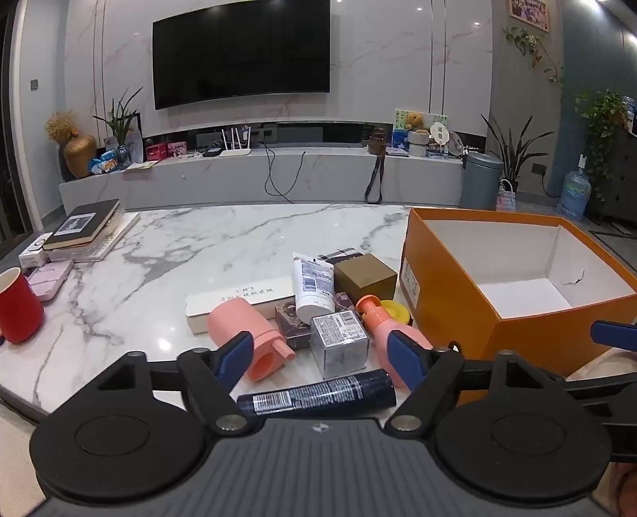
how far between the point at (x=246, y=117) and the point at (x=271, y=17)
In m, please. I get 0.72 m.
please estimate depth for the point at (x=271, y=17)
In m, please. It's about 1.33 m away.
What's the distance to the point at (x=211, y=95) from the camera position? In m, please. I'd estimate 1.60 m.
